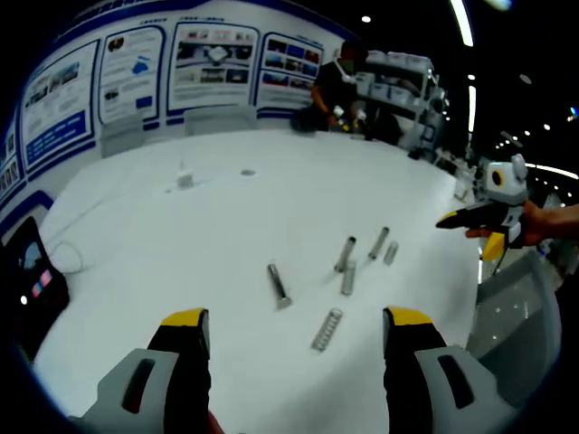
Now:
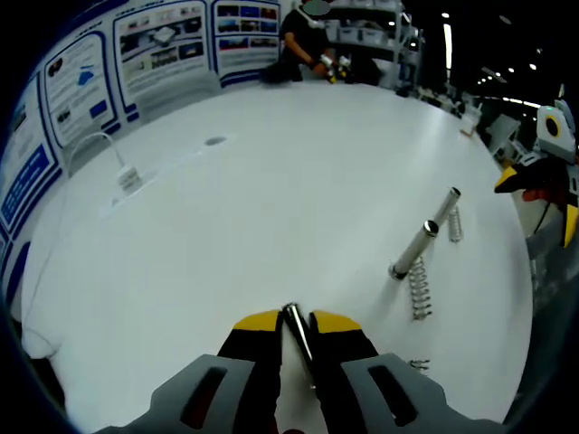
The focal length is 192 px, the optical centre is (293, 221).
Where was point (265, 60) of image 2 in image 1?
[300, 101]
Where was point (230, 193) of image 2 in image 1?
[253, 209]
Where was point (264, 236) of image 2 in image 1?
[269, 235]
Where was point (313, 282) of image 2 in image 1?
[288, 261]
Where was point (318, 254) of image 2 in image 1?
[295, 250]
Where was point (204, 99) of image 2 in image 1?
[242, 129]
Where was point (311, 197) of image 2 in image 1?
[301, 222]
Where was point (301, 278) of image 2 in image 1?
[283, 258]
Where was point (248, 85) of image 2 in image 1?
[280, 125]
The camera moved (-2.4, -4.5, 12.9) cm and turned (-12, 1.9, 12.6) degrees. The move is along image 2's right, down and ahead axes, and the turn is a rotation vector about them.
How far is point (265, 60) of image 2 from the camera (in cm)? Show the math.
Match in image 1: (300, 101)
Lens distortion: too large to triangulate
Depth: about 173.9 cm
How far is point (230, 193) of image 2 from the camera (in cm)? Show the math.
Match in image 1: (253, 209)
Lens distortion: small
With the camera's turn undone = (253, 209) rotated by (12, -1.9, -12.6) degrees = (239, 178)
Disparity in y = 178 - 193 = -15 px
Pixels from centre = 178 - 221 = -43 px
Depth = (focal length * move down - pixels from centre * move ahead) / disparity = (192 * (-4.5) - (-43) * 12.9) / (-15) = (-864 - (-554.7)) / (-15) = -309.3 / (-15) = 20.6 cm
